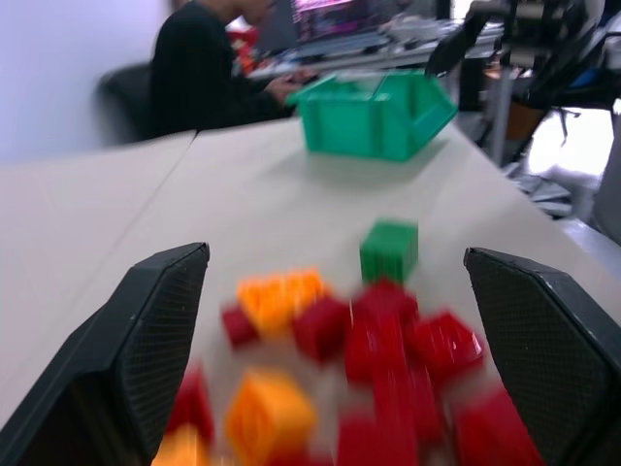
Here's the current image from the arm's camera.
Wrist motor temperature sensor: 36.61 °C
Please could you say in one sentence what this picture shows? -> The picture shows a gripper's view of colourful blocks on a light tabletop, with a green bin and a seated person behind them.
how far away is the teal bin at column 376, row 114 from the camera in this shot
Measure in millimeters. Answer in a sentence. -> The image puts the teal bin at column 376, row 114 at a depth of 420 millimetres.
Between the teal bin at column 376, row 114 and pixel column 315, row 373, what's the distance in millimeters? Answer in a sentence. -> The estimated distance from pixel column 315, row 373 to the teal bin at column 376, row 114 is 304 millimetres.
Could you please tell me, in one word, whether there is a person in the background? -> Yes
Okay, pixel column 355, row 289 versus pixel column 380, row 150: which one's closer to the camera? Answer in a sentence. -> Comparing pixel column 355, row 289 and pixel column 380, row 150, the smaller distance from the camera belongs to pixel column 355, row 289.
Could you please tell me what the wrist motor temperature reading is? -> It is 36.61 °C.
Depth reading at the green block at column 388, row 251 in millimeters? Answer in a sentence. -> The camera is separated from the green block at column 388, row 251 by 244 millimetres.
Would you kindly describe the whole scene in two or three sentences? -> Several red and orange blocks and a single green block lie on a pale table, between two dark gripper fingers. A green bin stands farther back on the table. Behind it, a person in dark clothing sits near a screen, with blurry equipment to the right.
